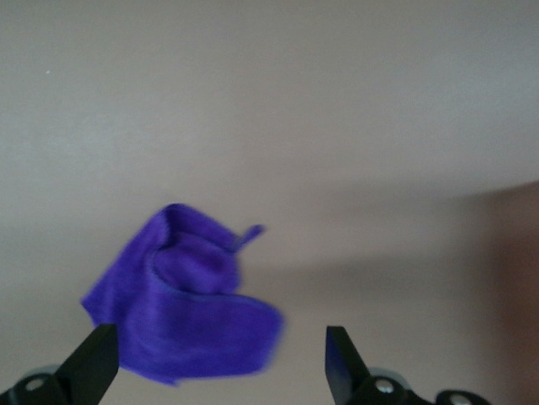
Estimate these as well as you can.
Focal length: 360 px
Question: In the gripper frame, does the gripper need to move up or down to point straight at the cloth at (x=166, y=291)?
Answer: down

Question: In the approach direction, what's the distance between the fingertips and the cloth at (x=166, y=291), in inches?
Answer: 4.4 in

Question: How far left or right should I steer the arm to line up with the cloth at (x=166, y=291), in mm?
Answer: 52 mm to the left

